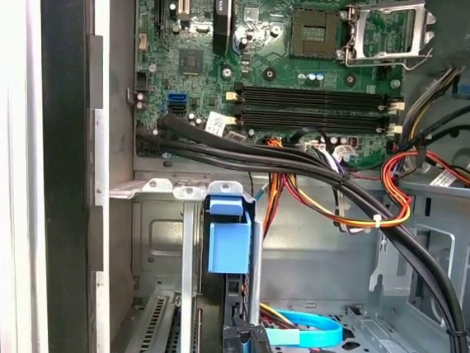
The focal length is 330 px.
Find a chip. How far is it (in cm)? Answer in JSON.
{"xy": [314, 28], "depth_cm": 29.2}
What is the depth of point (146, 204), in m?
0.318
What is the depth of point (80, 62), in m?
0.138
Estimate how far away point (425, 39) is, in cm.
26.9
